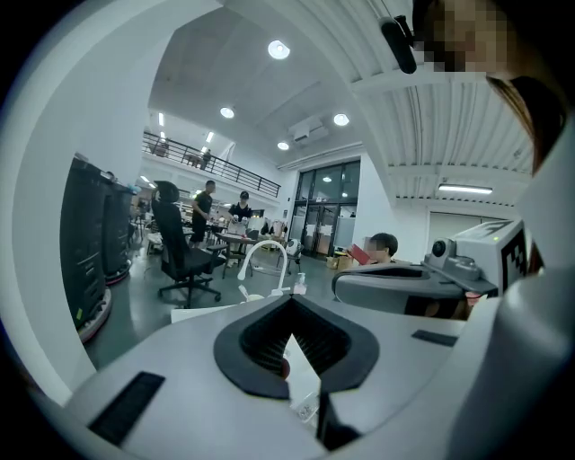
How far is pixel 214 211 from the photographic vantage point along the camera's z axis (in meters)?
5.49

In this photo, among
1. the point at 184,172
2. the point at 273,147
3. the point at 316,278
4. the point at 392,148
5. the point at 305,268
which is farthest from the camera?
the point at 273,147

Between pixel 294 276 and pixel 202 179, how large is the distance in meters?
5.21

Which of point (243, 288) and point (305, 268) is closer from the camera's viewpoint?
point (243, 288)

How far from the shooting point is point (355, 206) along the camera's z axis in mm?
4979

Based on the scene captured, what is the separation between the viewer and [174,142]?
3.97 m

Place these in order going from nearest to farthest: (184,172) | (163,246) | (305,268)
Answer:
(163,246)
(305,268)
(184,172)

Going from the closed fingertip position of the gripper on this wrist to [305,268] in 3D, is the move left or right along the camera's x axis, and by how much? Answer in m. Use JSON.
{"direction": "right", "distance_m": 0.453}

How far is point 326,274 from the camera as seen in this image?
11.506 feet

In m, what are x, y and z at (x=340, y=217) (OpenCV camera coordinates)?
(2.071, -0.430, 5.306)

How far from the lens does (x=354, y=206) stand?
500.2cm

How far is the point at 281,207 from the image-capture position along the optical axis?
23.102 ft

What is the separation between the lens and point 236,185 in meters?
5.84

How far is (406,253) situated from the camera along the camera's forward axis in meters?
3.26

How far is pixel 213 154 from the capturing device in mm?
5696

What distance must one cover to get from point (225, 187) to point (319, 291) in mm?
5628

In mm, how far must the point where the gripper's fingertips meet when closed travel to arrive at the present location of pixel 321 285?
2839

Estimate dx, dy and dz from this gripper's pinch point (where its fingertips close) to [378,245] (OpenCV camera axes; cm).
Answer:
(77.4, 9.7, 94.7)

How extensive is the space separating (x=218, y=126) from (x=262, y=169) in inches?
116.16

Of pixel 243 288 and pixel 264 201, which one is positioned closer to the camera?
pixel 243 288

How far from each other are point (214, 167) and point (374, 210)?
672.3 centimetres

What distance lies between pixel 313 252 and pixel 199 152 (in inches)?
262.66

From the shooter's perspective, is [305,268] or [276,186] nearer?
[305,268]

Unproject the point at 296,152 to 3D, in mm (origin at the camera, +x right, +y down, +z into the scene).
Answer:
(370, -3973, 6535)

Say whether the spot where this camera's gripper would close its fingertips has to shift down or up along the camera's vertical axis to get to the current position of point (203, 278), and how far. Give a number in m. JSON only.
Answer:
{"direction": "down", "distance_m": 0.561}

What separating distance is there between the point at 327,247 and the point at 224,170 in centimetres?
571.1

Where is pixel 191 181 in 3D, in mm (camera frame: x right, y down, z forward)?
(-4037, -1977, 4794)
